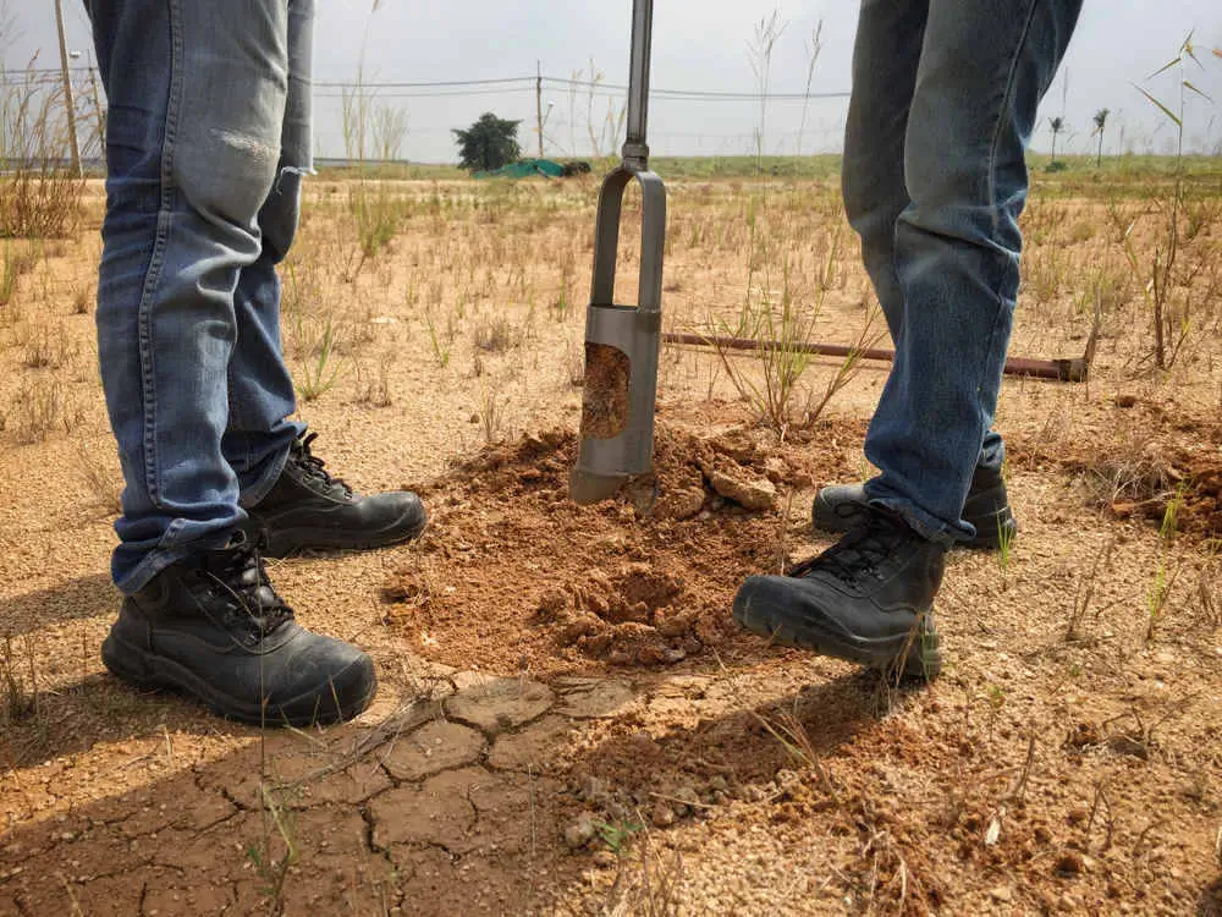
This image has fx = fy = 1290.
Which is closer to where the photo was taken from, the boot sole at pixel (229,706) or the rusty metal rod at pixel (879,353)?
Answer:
Looks like the boot sole.
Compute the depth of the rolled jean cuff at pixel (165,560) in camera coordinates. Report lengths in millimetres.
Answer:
The depth is 1253 mm.
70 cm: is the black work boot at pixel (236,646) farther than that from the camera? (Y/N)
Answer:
Y
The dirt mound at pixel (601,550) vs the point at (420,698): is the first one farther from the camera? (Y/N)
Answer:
Y
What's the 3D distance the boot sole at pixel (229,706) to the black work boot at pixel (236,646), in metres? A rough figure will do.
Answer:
0.06 m
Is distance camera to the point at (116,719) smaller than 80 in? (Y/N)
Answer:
Y
